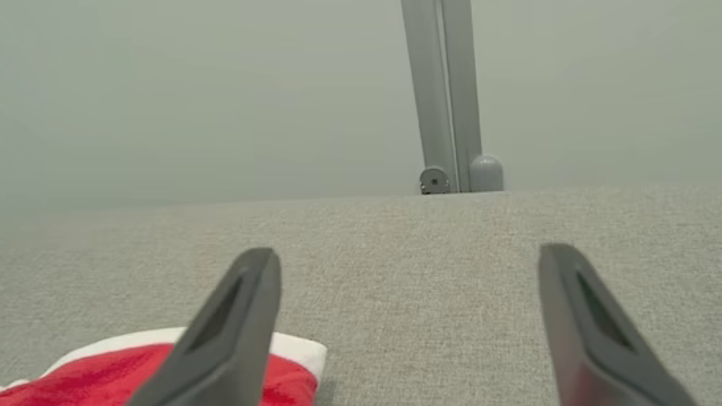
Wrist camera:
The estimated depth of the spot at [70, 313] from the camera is forty centimetres.
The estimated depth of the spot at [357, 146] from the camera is eighty-one centimetres.
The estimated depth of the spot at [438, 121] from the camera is seventy-eight centimetres.
